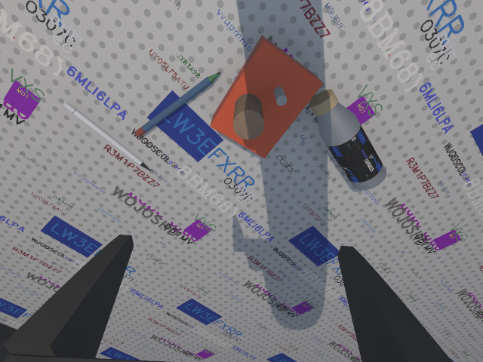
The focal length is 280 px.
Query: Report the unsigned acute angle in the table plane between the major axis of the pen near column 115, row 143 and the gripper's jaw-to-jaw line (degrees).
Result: 44
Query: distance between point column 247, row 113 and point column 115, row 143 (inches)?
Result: 8
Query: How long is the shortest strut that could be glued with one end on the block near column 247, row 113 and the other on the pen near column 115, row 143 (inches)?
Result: 5
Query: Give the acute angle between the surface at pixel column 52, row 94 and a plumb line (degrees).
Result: 90
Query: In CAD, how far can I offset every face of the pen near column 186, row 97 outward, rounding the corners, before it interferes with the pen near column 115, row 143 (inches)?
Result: 1
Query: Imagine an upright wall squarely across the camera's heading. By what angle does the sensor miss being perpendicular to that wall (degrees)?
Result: 33
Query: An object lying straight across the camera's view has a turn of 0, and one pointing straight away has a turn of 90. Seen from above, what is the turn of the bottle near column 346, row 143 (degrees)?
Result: 53
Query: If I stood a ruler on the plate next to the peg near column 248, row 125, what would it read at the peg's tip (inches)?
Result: 2
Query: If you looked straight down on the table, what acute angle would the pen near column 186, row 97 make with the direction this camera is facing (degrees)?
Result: 54
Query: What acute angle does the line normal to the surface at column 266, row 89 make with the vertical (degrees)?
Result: 0
